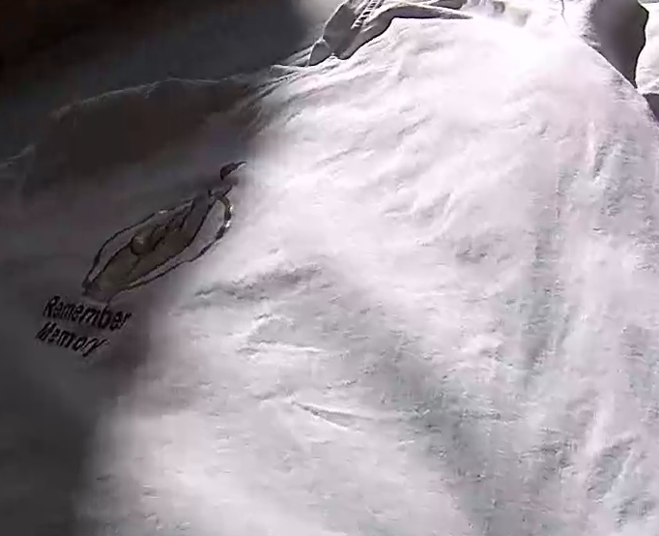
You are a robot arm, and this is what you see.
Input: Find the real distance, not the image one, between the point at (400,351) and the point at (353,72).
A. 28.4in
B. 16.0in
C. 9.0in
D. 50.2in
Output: C. 9.0in
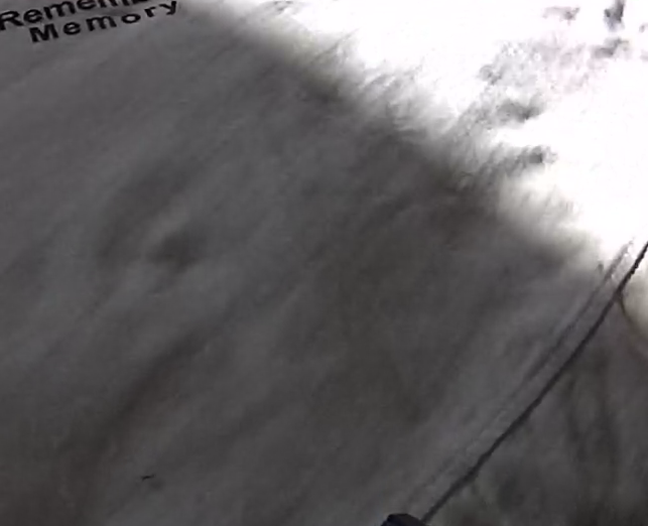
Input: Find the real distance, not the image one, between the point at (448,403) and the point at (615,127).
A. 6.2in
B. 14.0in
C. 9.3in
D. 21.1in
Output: A. 6.2in
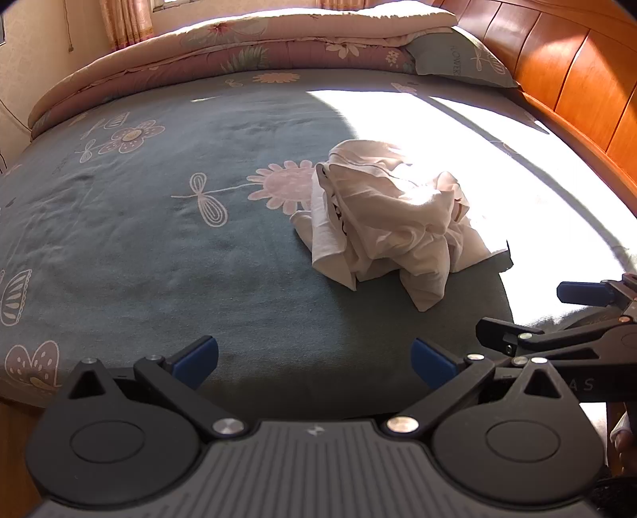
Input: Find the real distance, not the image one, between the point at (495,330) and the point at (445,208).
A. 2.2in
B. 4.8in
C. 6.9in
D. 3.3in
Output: B. 4.8in
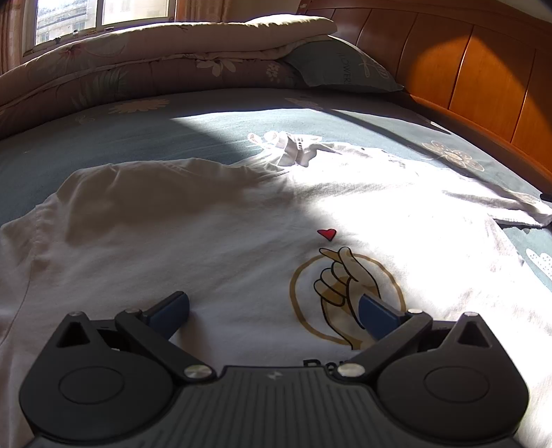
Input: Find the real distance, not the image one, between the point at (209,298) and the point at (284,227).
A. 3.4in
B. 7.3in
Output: A. 3.4in
